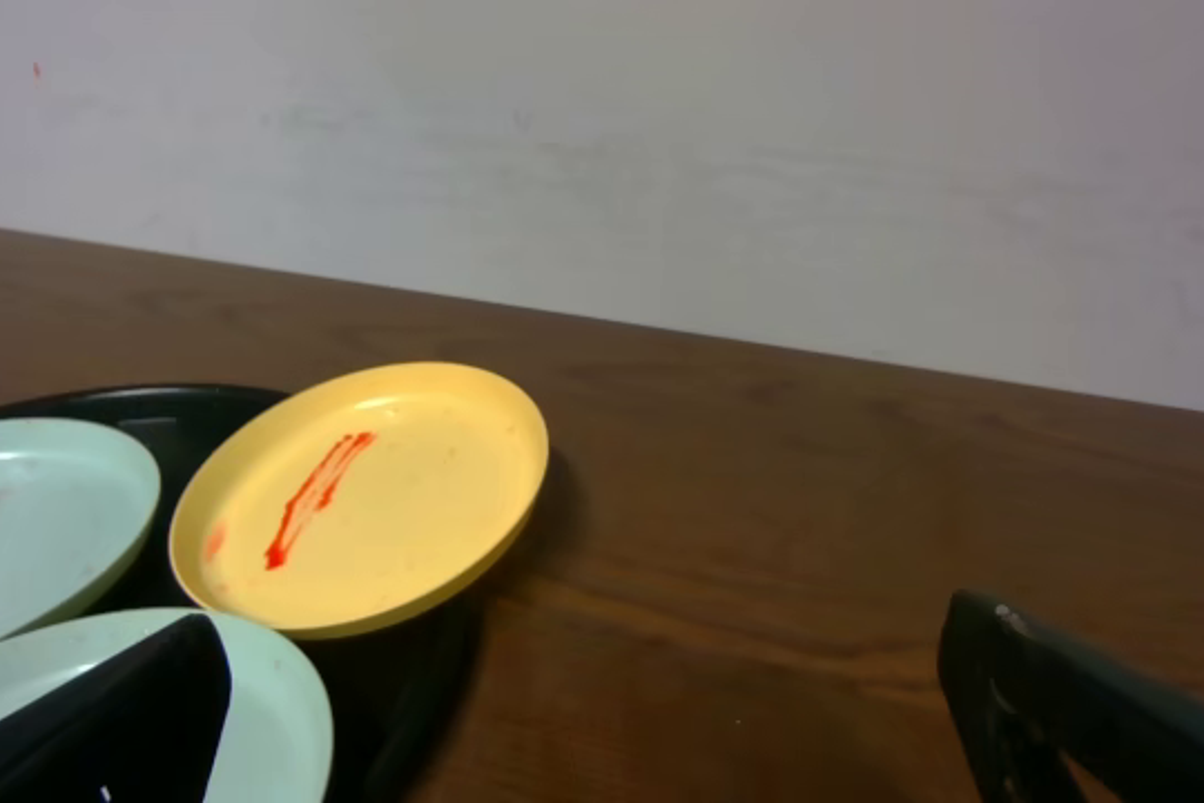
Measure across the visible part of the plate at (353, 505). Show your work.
True size ≈ 18.2 cm
Edge pixels: (178, 580), (543, 424)
Size in pixels = √((543 − 178)² + (580 − 424)²) = 397 px
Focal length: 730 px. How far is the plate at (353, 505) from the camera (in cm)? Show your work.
Depth = focal length × true size ÷ size in pixels = 730 × 18.2 ÷ 397 = 33.5 cm
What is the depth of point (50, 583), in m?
0.325
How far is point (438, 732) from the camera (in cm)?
28.0
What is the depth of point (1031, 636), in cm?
7.8
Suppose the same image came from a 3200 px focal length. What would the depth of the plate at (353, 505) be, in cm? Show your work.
Depth = focal length × true size ÷ size in pixels = 3200 × 18.2 ÷ 397 = 146.7 cm
